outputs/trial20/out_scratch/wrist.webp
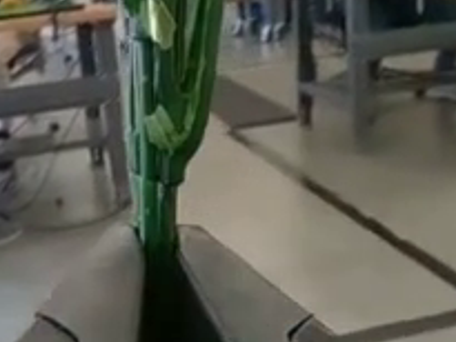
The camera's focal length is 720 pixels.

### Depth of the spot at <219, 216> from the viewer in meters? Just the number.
2.98

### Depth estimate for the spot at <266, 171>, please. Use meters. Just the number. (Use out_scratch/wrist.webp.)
3.42

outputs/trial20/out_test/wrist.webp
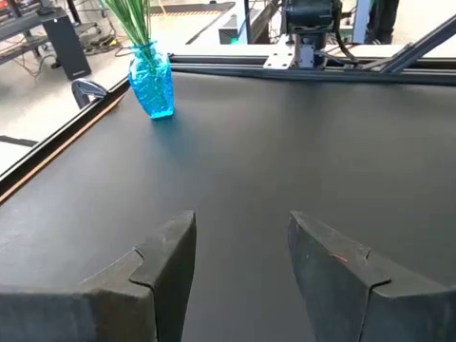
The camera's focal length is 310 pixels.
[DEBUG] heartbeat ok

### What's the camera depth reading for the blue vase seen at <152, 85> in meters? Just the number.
0.50

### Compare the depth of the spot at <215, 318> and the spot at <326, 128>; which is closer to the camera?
spot at <215, 318>

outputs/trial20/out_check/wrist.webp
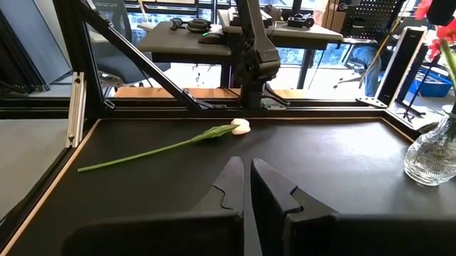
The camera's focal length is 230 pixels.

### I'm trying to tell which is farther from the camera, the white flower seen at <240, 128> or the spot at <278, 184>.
white flower seen at <240, 128>

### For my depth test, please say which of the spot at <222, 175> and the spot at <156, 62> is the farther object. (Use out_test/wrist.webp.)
spot at <156, 62>

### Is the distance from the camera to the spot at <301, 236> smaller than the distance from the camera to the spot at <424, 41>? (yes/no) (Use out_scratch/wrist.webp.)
Yes

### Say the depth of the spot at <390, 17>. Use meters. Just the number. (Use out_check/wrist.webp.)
2.02

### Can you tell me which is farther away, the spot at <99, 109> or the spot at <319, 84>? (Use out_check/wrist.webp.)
spot at <319, 84>

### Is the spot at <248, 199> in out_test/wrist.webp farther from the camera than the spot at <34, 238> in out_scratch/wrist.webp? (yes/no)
No

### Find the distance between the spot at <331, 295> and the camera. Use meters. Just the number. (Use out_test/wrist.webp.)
0.07

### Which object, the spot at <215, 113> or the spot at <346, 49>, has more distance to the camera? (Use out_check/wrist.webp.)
spot at <346, 49>

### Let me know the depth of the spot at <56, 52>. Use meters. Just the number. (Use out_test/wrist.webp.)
2.90

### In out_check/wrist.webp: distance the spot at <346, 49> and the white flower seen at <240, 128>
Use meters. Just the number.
2.58

